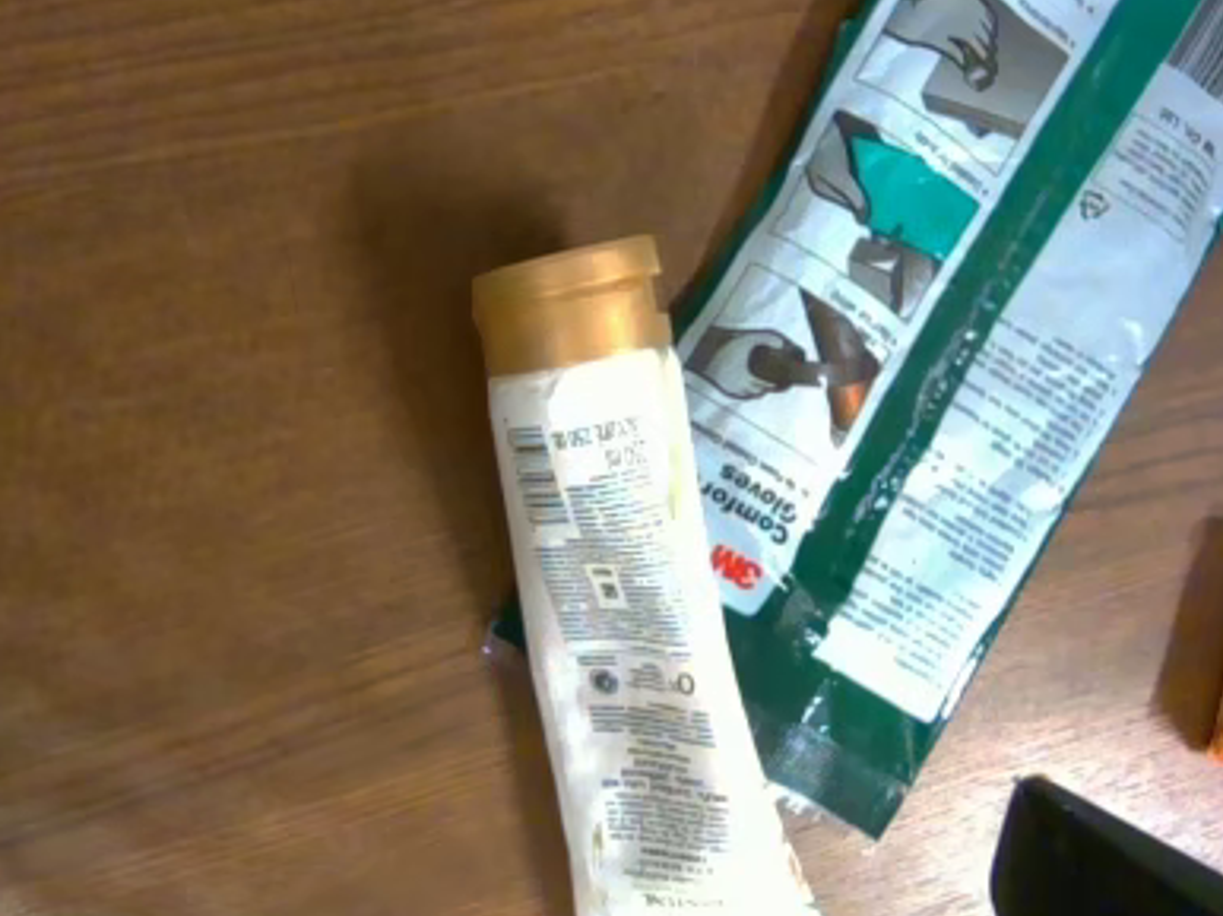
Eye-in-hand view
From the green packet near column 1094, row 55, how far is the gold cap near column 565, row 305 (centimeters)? 17.9 centimeters.
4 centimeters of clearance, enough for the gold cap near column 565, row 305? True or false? True.
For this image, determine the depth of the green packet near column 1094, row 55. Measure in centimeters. 28.8 centimeters.
